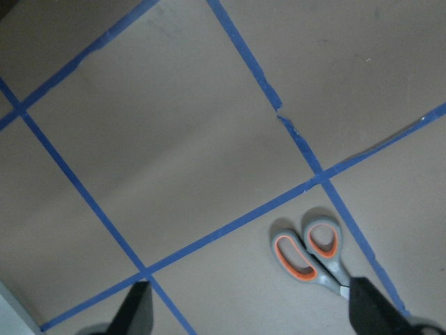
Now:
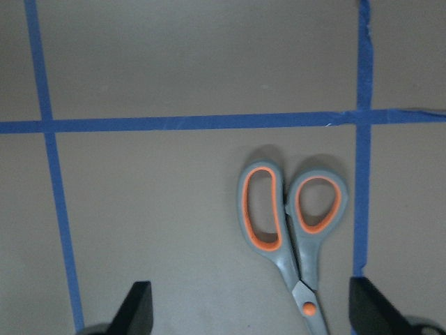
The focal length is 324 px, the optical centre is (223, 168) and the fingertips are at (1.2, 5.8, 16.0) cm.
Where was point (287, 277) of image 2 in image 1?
[332, 287]
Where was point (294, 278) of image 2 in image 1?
[336, 286]
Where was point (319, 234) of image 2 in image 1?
[335, 253]
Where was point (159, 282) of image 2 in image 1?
[260, 327]
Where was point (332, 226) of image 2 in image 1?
[339, 246]
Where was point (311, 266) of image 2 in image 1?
[342, 274]
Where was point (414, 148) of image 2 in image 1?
[361, 179]
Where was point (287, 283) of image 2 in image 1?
[334, 291]
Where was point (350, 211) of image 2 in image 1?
[347, 231]
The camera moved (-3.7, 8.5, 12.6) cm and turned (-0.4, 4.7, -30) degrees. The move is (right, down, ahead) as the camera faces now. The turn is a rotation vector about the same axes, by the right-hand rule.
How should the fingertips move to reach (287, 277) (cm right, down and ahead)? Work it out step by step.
In image 1: (332, 287)
Lens distortion: small
With the camera's turn undone = (332, 287) rotated by (0.4, -4.7, 30) degrees = (233, 314)
Parallax in x = 233 - 287 = -54 px
Pixels from centre = 233 - 223 = 10 px
Depth = (focal length * move right - pixels from centre * move ahead) / parallax = (324 * (-3.7) - 10 * 12.6) / (-54) = (-1198.8 - 126) / (-54) = -1324.8 / (-54) = 24.5 cm
Right of the camera = (x - centre x) * depth / focal length = (287 - 223) * 24.5 / 324 = 4.8 cm
Down from the camera = (y - centre y) * depth / focal length = (277 - 168) * 24.5 / 324 = 8.2 cm
From the fingertips = (right, down, depth) - fingertips = (4.8, 8.2, 24.5) - (1.2, 5.8, 16.0) = (3.6, 2.4, 8.5) cm
Is that point where the fingertips would close? no
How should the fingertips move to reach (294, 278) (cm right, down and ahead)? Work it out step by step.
In image 1: (336, 286)
Lens distortion: small
With the camera's turn undone = (336, 286) rotated by (0.4, -4.7, 30) degrees = (236, 315)
Parallax in x = 236 - 294 = -58 px
Pixels from centre = 236 - 223 = 13 px
Depth = (focal length * move right - pixels from centre * move ahead) / parallax = (324 * (-3.7) - 13 * 12.6) / (-58) = (-1198.8 - 163.8) / (-58) = -1362.6 / (-58) = 23.5 cm
Right of the camera = (x - centre x) * depth / focal length = (294 - 223) * 23.5 / 324 = 5.1 cm
Down from the camera = (y - centre y) * depth / focal length = (278 - 168) * 23.5 / 324 = 8.0 cm
From the fingertips = (right, down, depth) - fingertips = (5.1, 8.0, 23.5) - (1.2, 5.8, 16.0) = (3.9, 2.2, 7.5) cm
Is that point where the fingertips would close? no
